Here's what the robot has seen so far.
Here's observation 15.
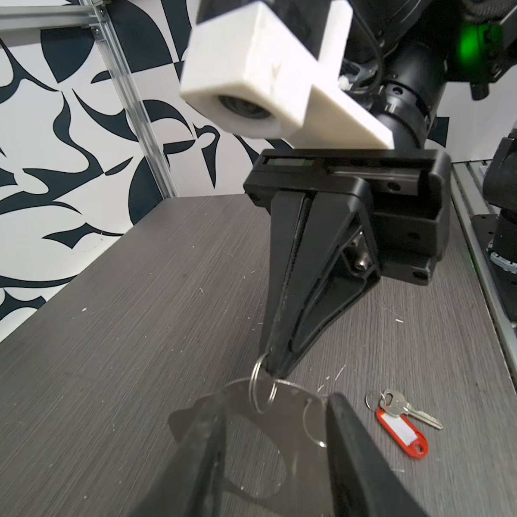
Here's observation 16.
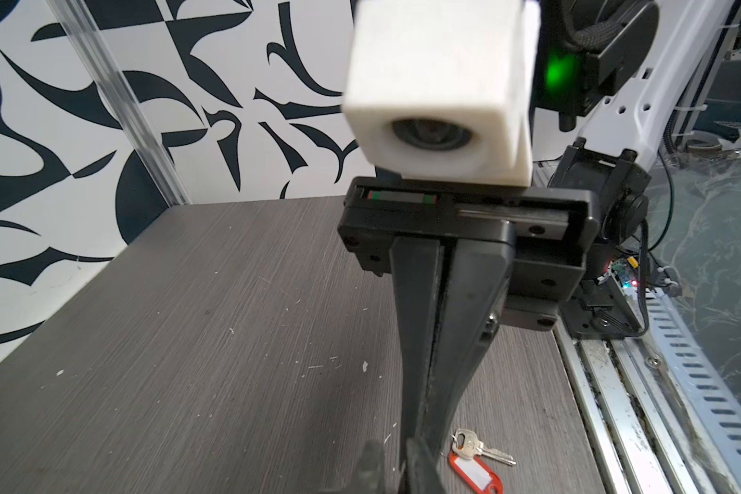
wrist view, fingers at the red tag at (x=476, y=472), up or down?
Down
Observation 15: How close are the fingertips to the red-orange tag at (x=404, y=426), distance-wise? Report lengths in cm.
22.3 centimetres
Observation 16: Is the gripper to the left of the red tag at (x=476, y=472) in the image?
Yes
